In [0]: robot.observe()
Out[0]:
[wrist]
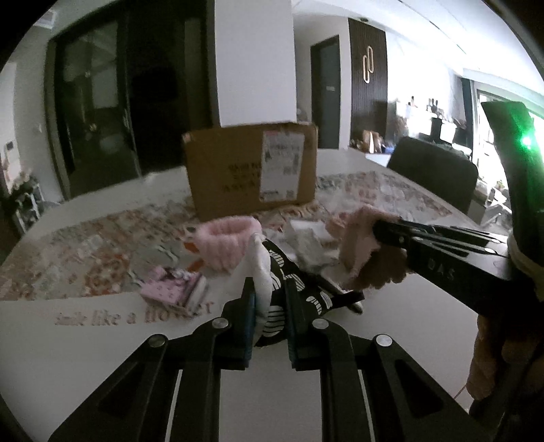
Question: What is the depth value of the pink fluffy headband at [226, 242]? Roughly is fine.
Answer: 24 cm

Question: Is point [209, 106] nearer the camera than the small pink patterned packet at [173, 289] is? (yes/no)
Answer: no

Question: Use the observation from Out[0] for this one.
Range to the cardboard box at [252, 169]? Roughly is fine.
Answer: 34 cm

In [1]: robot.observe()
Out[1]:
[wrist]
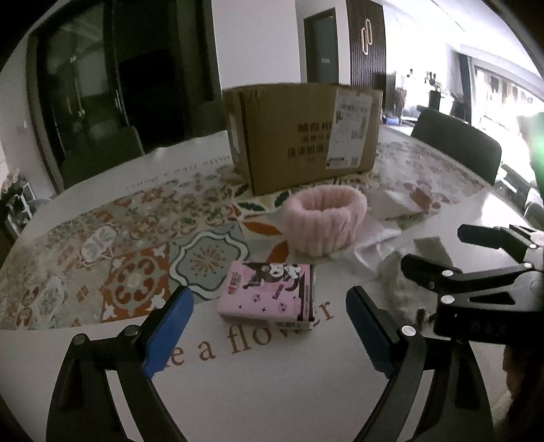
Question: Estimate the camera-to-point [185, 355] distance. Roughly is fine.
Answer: 14 cm

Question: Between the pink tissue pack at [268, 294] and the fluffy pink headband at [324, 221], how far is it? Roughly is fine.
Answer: 8 cm

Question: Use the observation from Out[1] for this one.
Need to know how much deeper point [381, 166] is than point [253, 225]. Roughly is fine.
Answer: 11 cm

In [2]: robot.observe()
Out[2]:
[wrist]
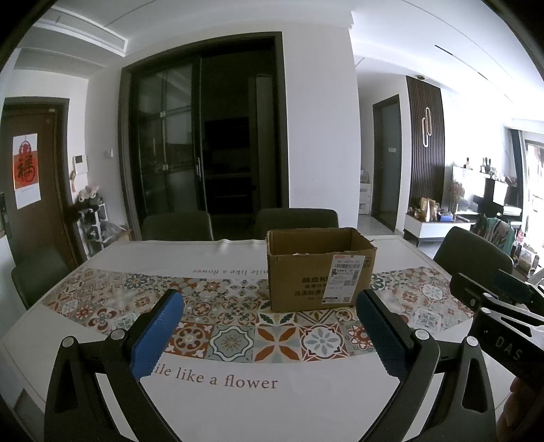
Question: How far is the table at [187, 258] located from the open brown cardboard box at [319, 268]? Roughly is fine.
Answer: 52 cm

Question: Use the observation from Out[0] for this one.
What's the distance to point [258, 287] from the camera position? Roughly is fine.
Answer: 10 cm

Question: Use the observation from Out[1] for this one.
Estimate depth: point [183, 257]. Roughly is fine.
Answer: 22 cm

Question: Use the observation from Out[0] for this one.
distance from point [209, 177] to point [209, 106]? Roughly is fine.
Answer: 132 cm

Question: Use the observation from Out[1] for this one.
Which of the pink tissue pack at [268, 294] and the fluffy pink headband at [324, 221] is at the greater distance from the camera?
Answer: the fluffy pink headband

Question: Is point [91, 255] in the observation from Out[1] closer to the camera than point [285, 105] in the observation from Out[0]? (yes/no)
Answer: yes

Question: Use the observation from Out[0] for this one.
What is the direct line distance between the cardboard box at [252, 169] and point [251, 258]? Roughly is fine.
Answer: 25 cm

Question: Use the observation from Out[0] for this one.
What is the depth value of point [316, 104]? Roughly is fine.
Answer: 317 cm

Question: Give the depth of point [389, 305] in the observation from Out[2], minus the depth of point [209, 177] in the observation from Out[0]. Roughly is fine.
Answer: 11 cm

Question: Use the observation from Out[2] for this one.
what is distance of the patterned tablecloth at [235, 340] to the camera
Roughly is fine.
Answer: 38 cm

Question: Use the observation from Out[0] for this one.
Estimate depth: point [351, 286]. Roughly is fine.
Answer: 17 cm

